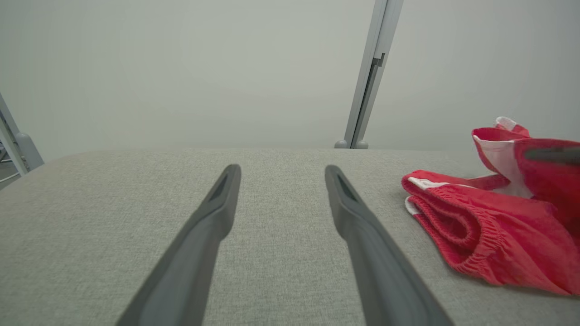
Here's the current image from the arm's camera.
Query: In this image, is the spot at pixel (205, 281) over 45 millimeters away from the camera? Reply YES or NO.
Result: YES
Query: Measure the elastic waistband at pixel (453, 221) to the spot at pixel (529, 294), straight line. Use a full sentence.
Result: The distance separating the elastic waistband at pixel (453, 221) and the spot at pixel (529, 294) is roughly 83 millimeters.
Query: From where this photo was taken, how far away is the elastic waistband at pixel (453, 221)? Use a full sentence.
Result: Along the camera's viewing axis, the elastic waistband at pixel (453, 221) is 210 millimeters out.
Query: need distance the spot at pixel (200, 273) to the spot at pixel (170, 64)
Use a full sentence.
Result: Going straight from the spot at pixel (200, 273) to the spot at pixel (170, 64) covers 615 millimeters.
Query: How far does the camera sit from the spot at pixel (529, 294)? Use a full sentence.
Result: The scene depth at the spot at pixel (529, 294) is 177 millimeters.
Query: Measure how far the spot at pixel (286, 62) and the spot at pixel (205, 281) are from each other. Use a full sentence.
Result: The real-world distance between the spot at pixel (286, 62) and the spot at pixel (205, 281) is approximately 578 millimeters.
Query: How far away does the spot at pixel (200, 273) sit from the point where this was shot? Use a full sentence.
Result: From the lens, the spot at pixel (200, 273) is about 62 millimeters away.
